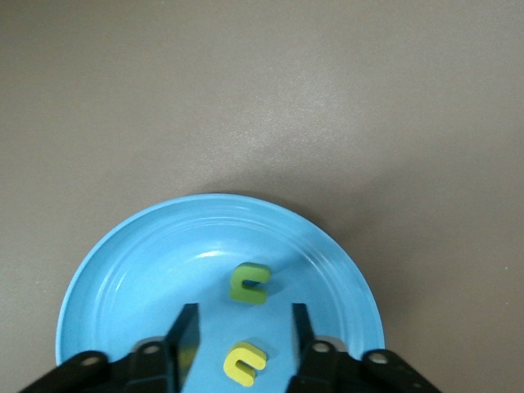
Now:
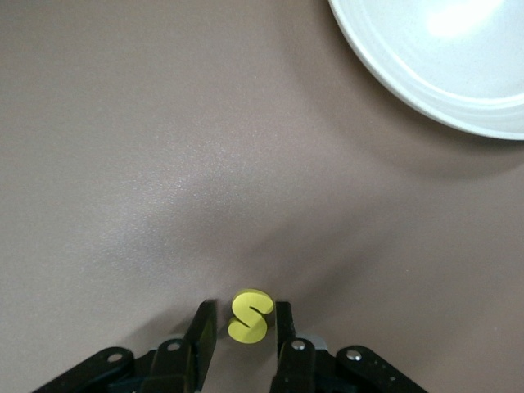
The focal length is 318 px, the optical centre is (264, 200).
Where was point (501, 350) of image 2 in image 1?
out of view
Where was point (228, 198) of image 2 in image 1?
out of view
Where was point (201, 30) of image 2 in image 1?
out of view
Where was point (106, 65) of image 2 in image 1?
out of view
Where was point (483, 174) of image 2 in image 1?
out of view
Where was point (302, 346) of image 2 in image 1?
on the gripper
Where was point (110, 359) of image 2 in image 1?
on the gripper
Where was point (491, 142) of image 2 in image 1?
out of view
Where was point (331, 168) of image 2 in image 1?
out of view
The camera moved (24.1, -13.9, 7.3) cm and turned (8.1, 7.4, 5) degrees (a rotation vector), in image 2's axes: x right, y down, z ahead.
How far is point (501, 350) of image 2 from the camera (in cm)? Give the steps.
Same point in image 1: out of view, so can't triangulate
Estimated depth ≈ 17.2 cm
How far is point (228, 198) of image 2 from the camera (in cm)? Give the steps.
Same point in image 1: out of view, so can't triangulate
Estimated depth ≈ 16.4 cm
